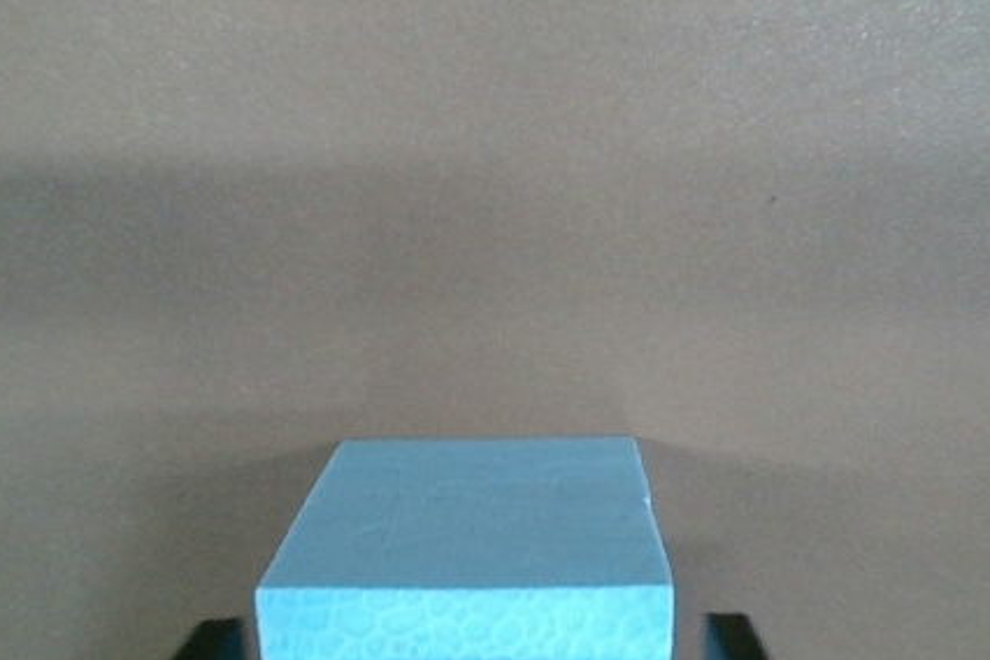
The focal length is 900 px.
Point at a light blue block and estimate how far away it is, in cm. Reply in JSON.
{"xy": [465, 596], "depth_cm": 12.1}
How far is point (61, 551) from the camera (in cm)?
18.7
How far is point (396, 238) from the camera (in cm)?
17.3
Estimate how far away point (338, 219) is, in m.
0.172
